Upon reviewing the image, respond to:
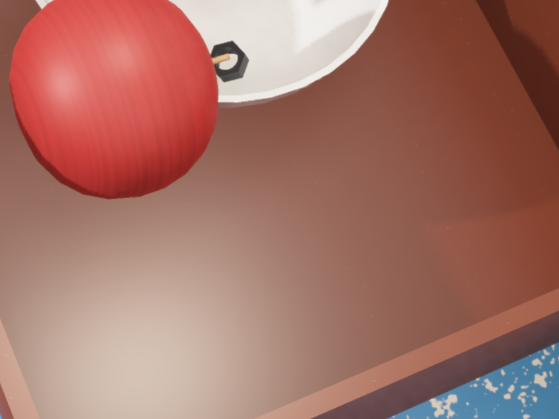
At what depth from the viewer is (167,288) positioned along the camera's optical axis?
0.534m

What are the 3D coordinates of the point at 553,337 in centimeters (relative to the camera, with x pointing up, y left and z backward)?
(-5.6, -12.0, -52.4)

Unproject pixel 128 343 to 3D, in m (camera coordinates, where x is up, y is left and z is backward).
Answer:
(-0.058, 0.065, -0.522)

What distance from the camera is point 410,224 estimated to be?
0.565 metres

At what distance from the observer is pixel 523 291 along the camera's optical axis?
0.562 m

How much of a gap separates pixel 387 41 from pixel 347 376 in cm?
17.3

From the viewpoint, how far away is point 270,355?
20.89 inches

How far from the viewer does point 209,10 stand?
1.919ft

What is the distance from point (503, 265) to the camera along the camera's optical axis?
0.565m

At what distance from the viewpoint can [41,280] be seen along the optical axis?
52.6 centimetres

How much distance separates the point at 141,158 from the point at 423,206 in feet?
0.591

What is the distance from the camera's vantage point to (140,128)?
1.403 ft

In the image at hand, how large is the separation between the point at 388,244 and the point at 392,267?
0.037ft
